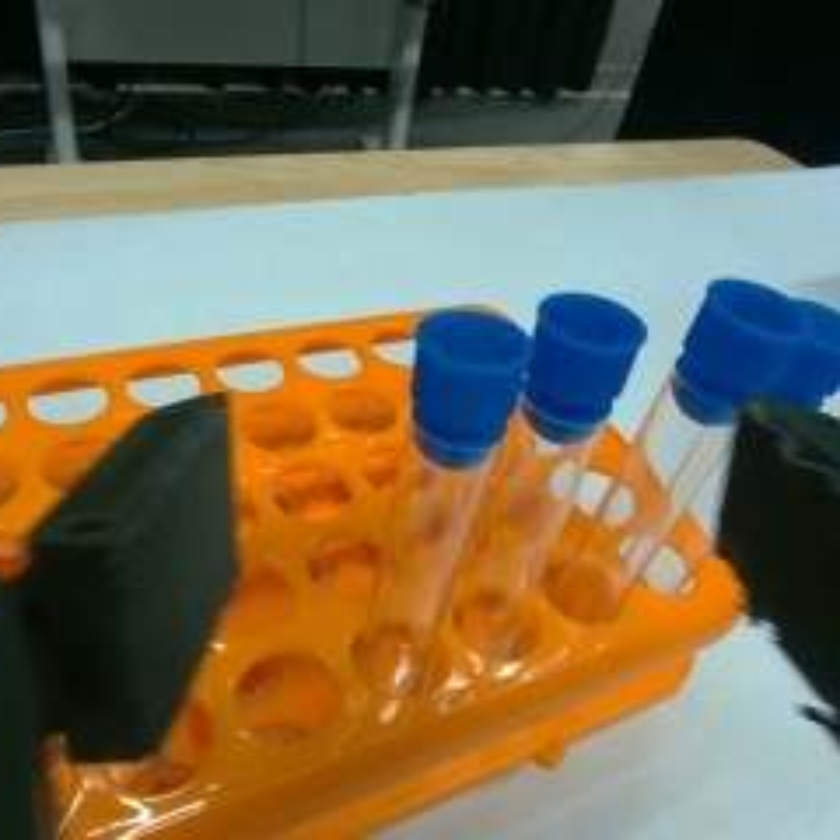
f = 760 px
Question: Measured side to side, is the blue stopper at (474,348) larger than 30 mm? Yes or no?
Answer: No

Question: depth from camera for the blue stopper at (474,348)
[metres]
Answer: 0.106 m

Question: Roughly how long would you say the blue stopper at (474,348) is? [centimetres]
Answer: 2.3 cm

